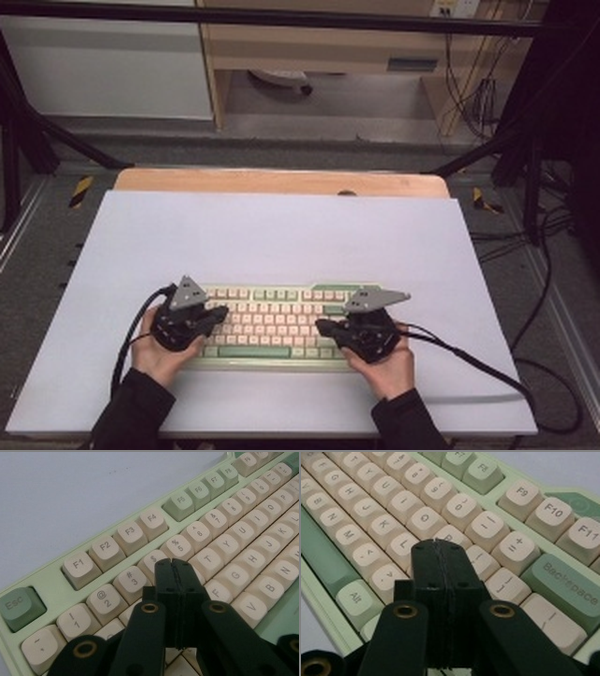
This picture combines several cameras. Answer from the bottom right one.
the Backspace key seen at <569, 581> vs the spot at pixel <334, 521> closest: Backspace key seen at <569, 581>
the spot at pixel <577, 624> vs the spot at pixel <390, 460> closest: spot at pixel <577, 624>
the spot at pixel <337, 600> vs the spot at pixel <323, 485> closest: spot at pixel <337, 600>
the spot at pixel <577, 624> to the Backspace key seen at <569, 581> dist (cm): 2
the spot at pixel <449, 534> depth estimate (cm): 15
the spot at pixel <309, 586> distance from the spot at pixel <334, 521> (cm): 4
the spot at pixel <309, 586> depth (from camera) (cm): 15
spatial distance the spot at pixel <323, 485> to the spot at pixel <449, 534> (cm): 10
